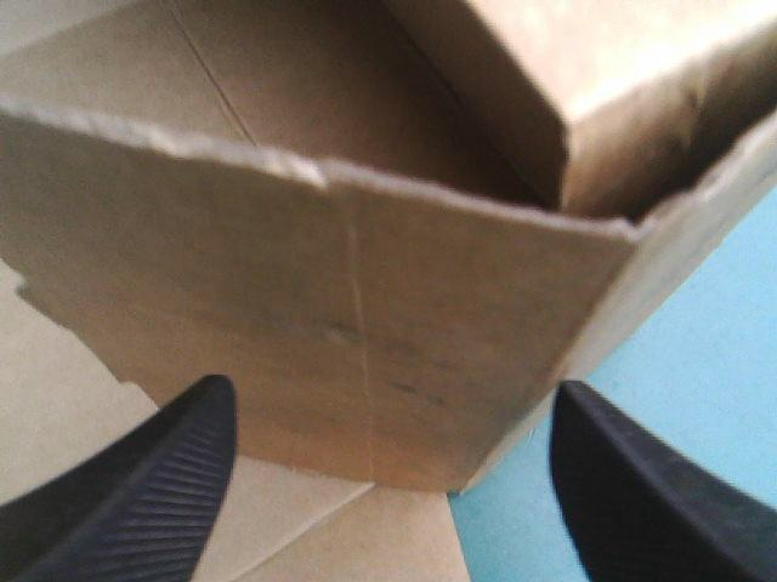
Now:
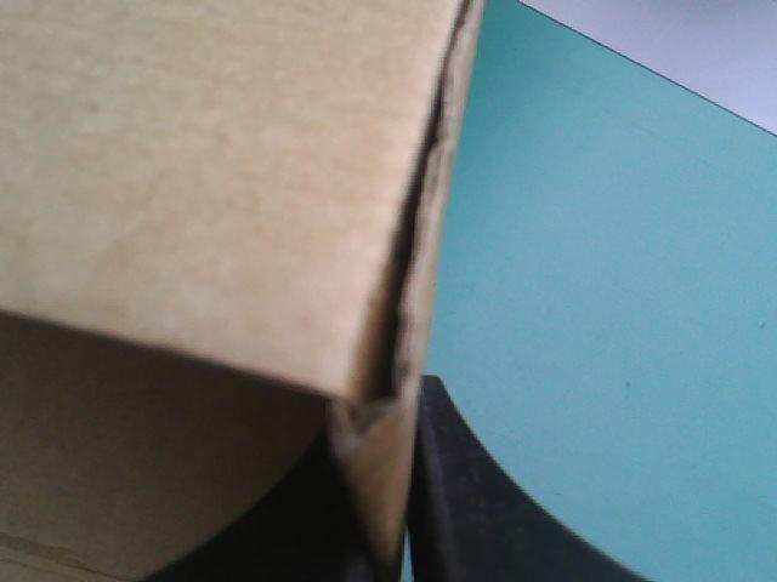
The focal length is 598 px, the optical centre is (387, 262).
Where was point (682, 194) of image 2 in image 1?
out of view
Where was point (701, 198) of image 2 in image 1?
out of view
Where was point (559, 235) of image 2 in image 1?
out of view
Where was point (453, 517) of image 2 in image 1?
on the gripper
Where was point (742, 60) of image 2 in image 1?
out of view
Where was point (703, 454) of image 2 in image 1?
out of view
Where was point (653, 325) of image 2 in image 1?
out of view
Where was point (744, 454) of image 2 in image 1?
out of view
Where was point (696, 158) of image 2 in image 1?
out of view
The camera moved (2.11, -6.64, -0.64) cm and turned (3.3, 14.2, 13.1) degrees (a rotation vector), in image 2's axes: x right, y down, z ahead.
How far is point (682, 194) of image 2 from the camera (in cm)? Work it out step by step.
Match in image 1: out of view, so can't triangulate
Depth by eye ~ 36.6 cm
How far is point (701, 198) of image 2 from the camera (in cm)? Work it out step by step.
Match in image 1: out of view, so can't triangulate
Depth by eye ~ 36.6 cm
